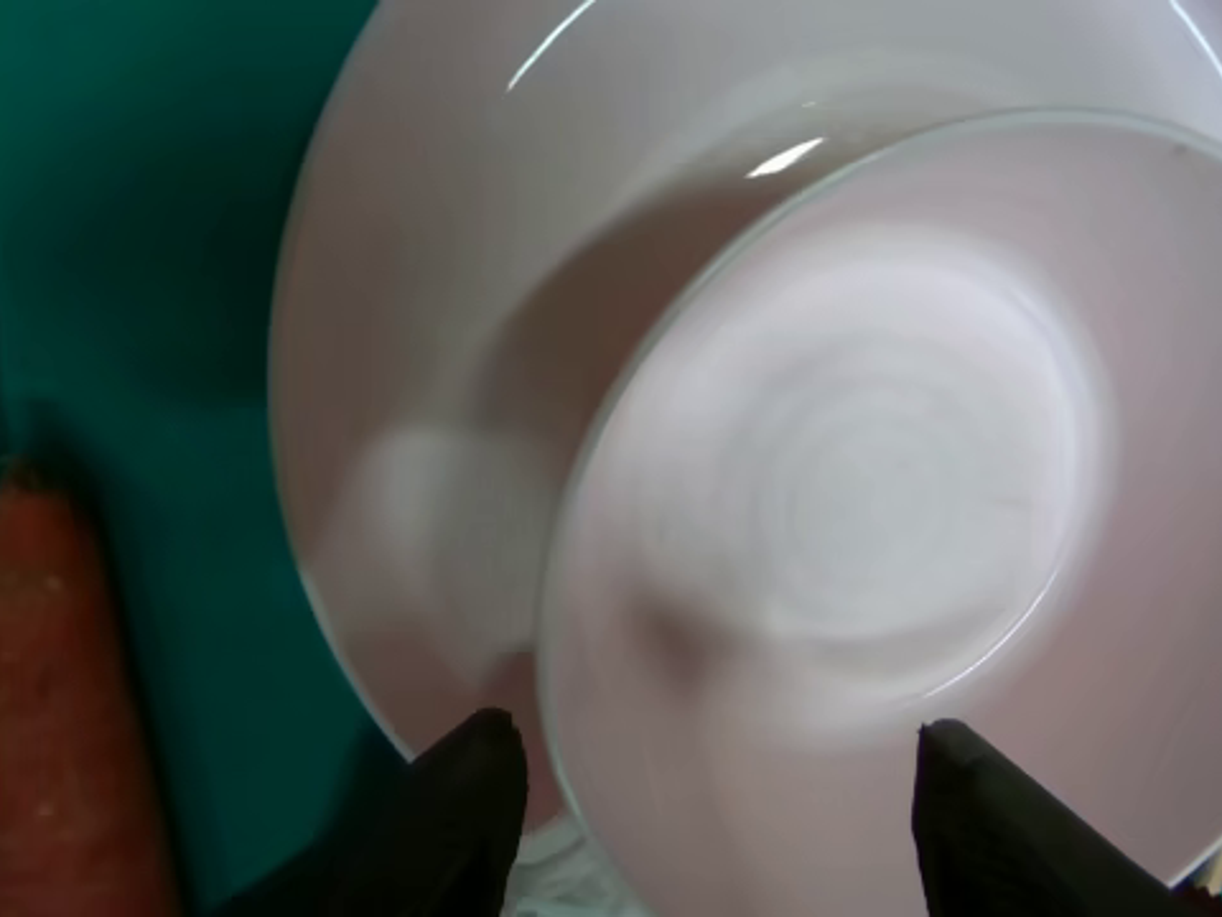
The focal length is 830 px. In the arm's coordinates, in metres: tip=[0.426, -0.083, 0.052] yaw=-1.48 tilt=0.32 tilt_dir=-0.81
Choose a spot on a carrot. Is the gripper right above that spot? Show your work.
Carrot: at (67, 803)
Where the gripper would land: (646, 590)
Error right in the image ≈ -0.083 m
Error up in the image ≈ -0.019 m
Image right, in the arm's axes = (cos(yaw), sin(yaw)) = (cos(-1.48), sin(-1.48)) = (0.091, -0.996)
Image up, in the arm's axes = (-sin(yaw), cos(yaw)) = (0.996, 0.091)
Move = error right × image right + error up × image up = -0.083 × (0.091, -0.996) + (-0.019) × (0.996, 0.091) = (-0.026, 0.081) m
New position = tip + move = (0.426, -0.083) + (-0.026, 0.081) = (0.400, -0.002) m
Distance to move = √((-0.026)² + 0.081²) = 0.085 m
Lined up (within 0.02 m)? 0.085 ≥ 0.02, so no
